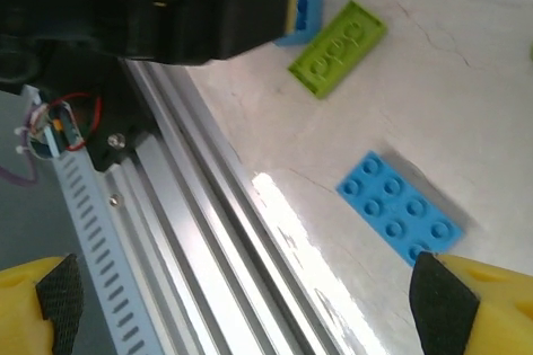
Prompt: From this vantage point, how far off is the blue brick seen at (410, 223)?
Response: Around 233 mm.

Prompt: From this vantage point, how far off is the lime green lego seen at (352, 34)?
Response: Around 289 mm.

Prompt: You're trying to reach the blue brick seen at (410, 223). Move left or right?
Response: Right.

Prompt: Which way should the end effector shift to line up with the lime green lego seen at (352, 34), left or right?
Response: Right.

